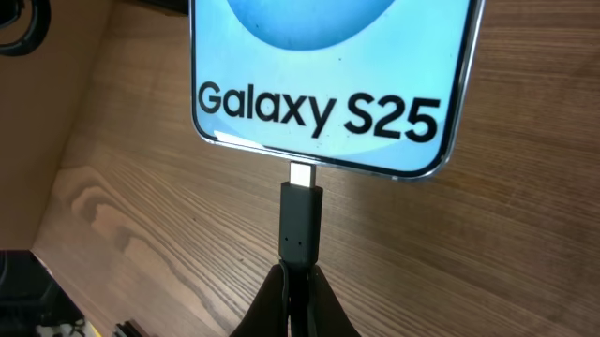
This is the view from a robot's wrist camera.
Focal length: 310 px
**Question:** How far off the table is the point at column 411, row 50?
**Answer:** about 10.0 inches

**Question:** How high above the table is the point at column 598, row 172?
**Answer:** about 0.0 inches

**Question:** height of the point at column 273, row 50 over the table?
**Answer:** about 10.1 inches

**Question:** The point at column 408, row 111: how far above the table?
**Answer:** about 9.8 inches

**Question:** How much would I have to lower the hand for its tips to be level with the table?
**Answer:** about 8.9 inches

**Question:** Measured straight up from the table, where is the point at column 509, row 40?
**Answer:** about 0.0 inches

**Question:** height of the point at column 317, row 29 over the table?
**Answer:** about 10.1 inches

